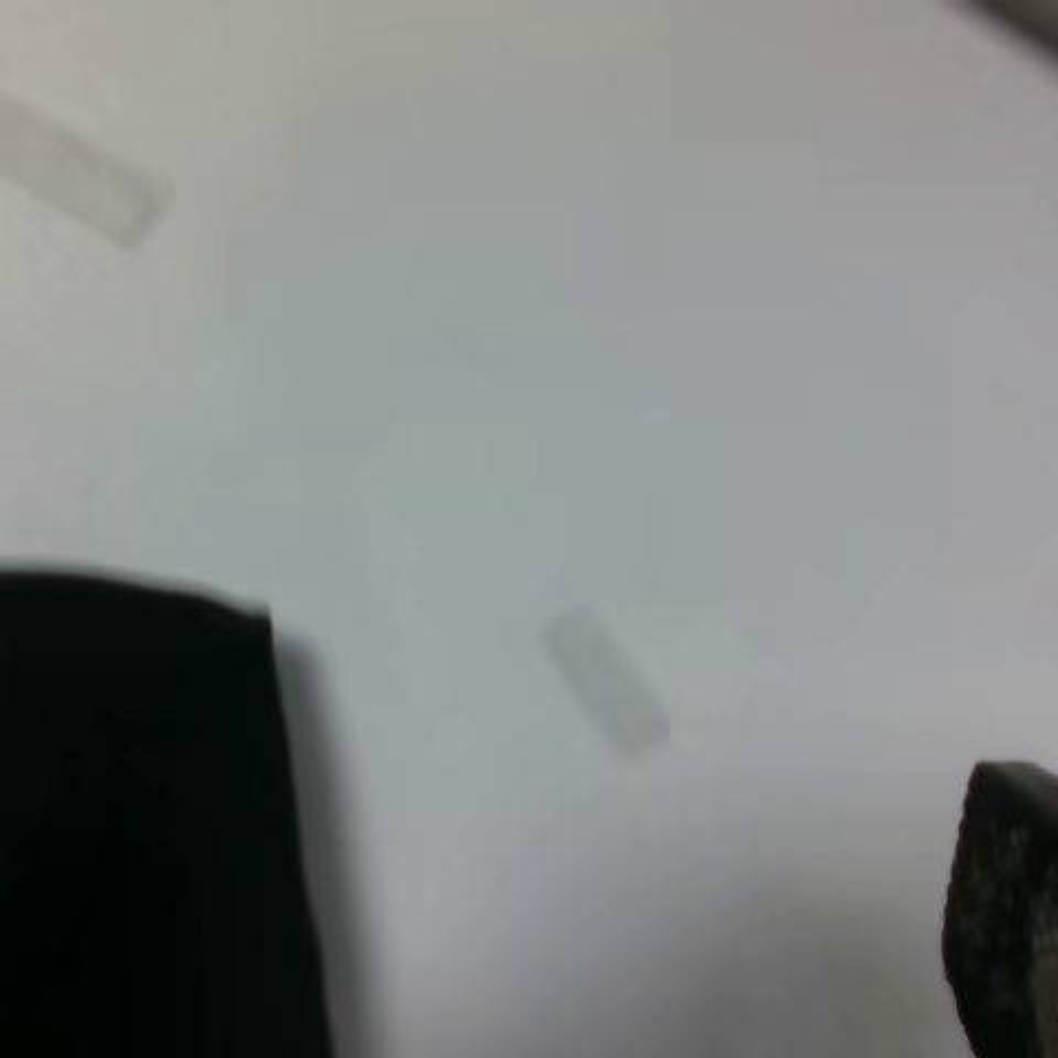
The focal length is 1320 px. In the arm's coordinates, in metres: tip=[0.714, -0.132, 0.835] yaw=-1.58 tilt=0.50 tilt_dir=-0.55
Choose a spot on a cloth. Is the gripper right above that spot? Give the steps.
Cloth: pixel (82, 728)
Where the gripper would land: (284, 775)
Gap right in the image ≈ -0.028 m
Gap up in the image ≈ 0.009 m
Image right, in the arm's axes = (cos(yaw), sin(yaw)) = (cos(-1.58), sin(-1.58)) = (-0.009, -1.000)
Image up, in the arm's axes = (-sin(yaw), cos(yaw)) = (1.000, -0.009)
Move = gap right × image right + gap up × image up = -0.028 × (-0.009, -1.000) + 0.009 × (1.000, -0.009) = (0.009, 0.028) m
New position = tip + move = (0.714, -0.132) + (0.009, 0.028) = (0.723, -0.104) m
Length of the move = √(0.009² + 0.028²) = 0.029 m
Lined up (within 0.02 m)? 0.029 ≥ 0.02, so no
